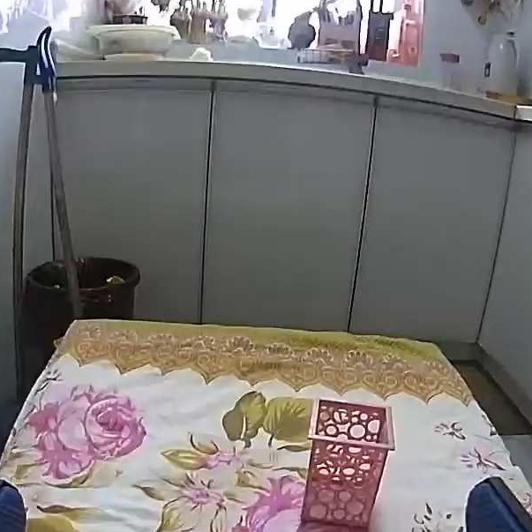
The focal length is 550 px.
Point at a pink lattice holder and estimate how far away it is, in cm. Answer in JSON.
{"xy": [329, 491], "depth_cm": 49.2}
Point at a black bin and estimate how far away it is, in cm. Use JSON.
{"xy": [108, 280], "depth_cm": 112.0}
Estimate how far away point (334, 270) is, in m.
1.415
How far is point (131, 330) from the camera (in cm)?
85.0
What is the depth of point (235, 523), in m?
0.499
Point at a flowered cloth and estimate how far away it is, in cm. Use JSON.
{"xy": [158, 480], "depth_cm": 54.8}
